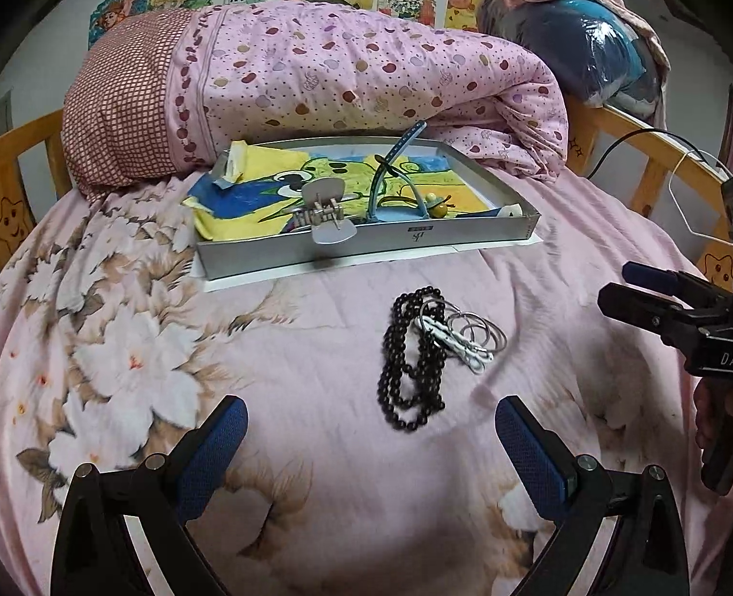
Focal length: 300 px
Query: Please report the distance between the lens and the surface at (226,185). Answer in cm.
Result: About 29.8 centimetres.
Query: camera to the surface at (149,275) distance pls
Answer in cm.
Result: The depth is 20.5 centimetres.
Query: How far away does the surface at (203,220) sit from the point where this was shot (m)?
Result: It's about 0.225 metres away.
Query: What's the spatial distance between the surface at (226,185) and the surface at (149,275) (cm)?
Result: Roughly 14.7 centimetres in a straight line.
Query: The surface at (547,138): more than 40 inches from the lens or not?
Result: no
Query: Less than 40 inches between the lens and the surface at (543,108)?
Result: yes
